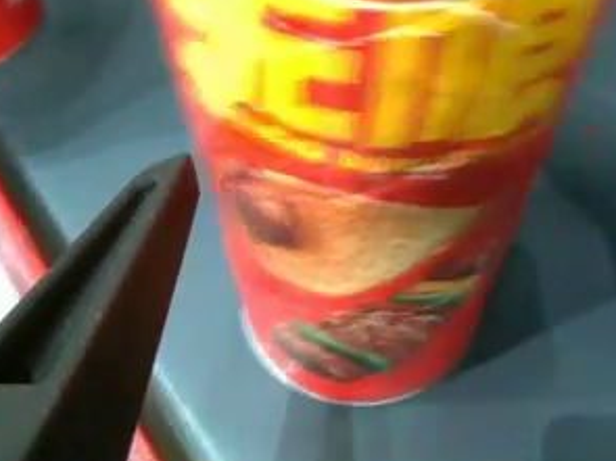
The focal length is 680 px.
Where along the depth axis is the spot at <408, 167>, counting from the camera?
102 mm

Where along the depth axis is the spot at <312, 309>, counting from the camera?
146 mm

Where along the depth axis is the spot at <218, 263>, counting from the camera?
221 mm

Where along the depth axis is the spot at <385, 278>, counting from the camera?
129 mm

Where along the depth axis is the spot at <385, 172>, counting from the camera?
103 mm

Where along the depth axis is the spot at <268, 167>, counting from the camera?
111 mm

